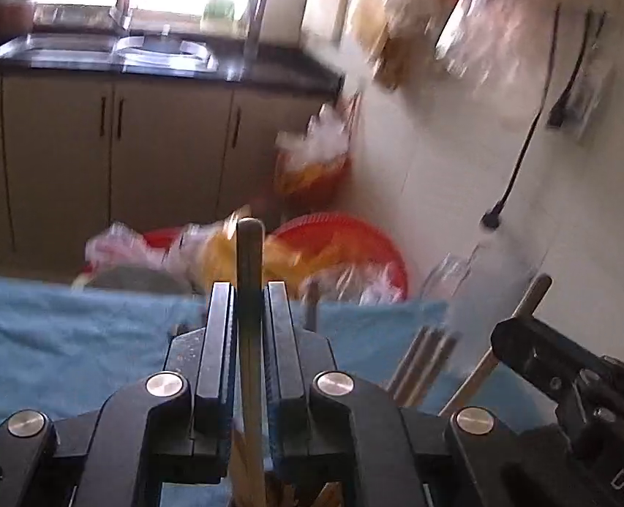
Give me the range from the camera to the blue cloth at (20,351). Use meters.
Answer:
Roughly 0.39 m
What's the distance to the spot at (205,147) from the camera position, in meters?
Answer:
Roughly 1.37 m
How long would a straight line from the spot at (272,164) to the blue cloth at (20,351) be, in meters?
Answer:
Roughly 1.17 m
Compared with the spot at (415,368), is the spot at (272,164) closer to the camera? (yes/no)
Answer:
No
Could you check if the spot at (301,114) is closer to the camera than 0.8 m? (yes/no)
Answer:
No
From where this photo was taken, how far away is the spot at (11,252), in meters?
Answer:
Roughly 1.39 m
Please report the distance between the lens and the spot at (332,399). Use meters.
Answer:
Roughly 0.08 m
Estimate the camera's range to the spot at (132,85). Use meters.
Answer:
Roughly 1.19 m
